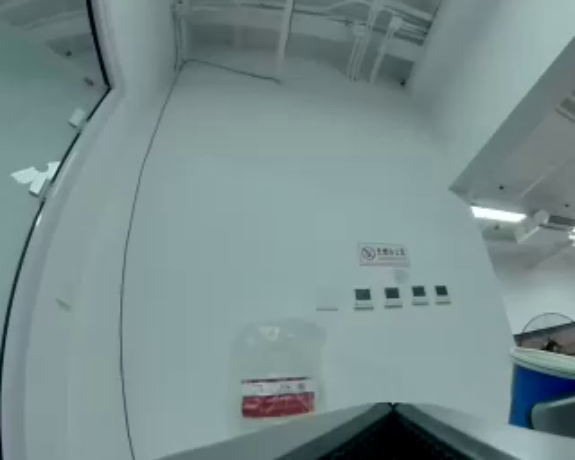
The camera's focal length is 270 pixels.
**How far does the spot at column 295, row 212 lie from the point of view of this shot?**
Depth: 132.1 cm.

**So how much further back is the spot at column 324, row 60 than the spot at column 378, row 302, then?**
114.0 cm.

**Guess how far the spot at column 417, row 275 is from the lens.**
Looks like 117.9 cm.

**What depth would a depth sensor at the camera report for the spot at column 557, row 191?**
Roughly 319.7 cm.

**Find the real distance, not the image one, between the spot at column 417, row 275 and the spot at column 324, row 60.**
Just about 202.5 cm.

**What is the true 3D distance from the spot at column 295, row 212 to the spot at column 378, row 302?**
roughly 56.8 cm

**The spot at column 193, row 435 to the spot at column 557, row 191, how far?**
I get 573.0 cm.

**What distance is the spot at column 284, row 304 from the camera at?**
Looks like 107.3 cm.

